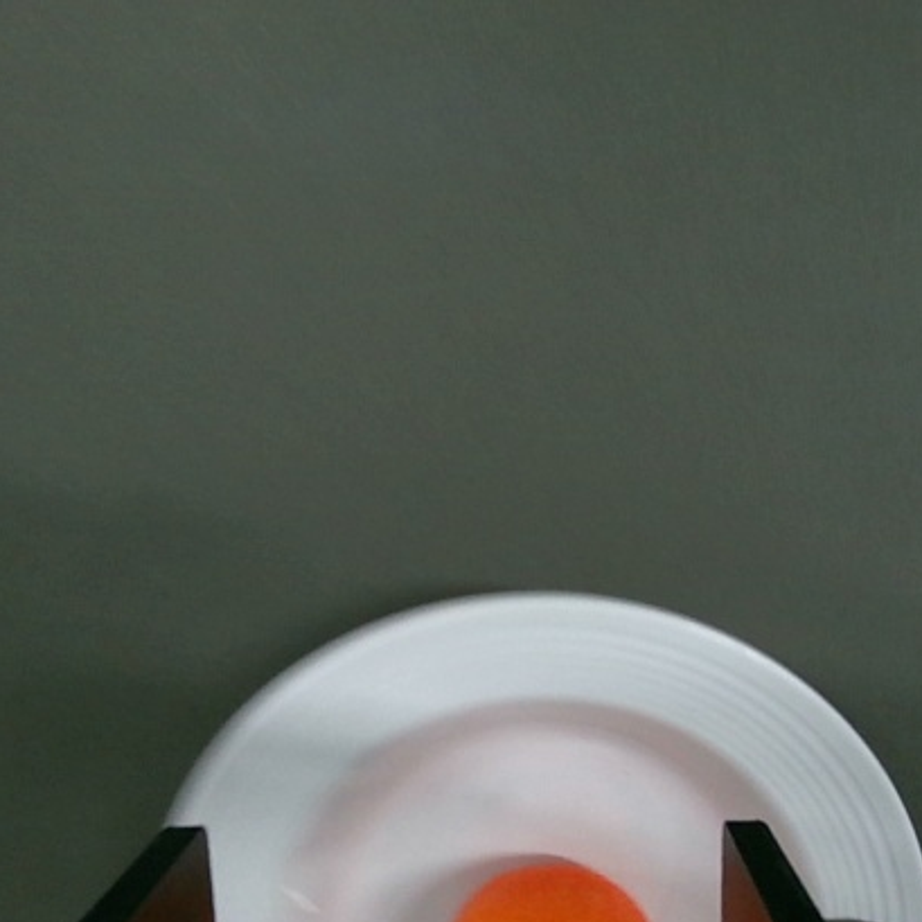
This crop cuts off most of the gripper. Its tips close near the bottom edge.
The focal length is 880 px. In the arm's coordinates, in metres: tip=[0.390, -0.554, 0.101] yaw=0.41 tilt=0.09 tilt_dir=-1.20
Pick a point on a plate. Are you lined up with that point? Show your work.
Plate: pixel (470, 738)
Spot straight below the gripper: (489, 719)
Error right in the picture ≈ -0.006 m
Error up in the picture ≈ -0.008 m
Picture right, in the arm's axes = (cos(yaw), sin(yaw)) = (cos(0.41), sin(0.41)) = (0.917, 0.399)
Picture up, in the arm's axes = (-sin(yaw), cos(yaw)) = (-0.399, 0.917)
Move = error right * picture right + error up * picture up = -0.006 * (0.917, 0.399) + (-0.008) * (-0.399, 0.917) = (-0.002, -0.010) m
Target = tip + move = (0.390, -0.554) + (-0.002, -0.010) = (0.388, -0.564) m
Length of the move = sqrt((-0.002)^2 + (-0.010)^2) = 0.010 m
Lined up (within 0.02 m)? 0.010 < 0.02, so yes
